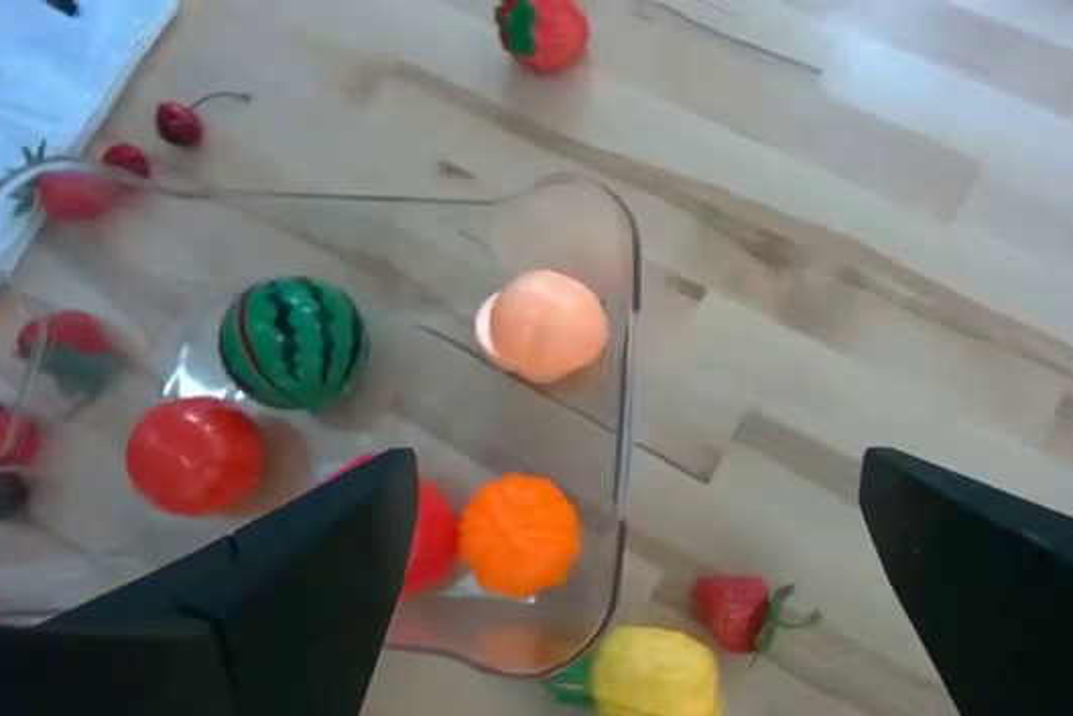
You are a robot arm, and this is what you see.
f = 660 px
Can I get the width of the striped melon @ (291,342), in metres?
about 0.06 m
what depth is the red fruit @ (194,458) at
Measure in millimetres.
about 284 mm
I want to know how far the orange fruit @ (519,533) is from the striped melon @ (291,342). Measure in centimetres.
about 13 cm
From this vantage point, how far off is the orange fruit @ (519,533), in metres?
about 0.27 m
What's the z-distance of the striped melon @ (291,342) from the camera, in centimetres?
about 28 cm
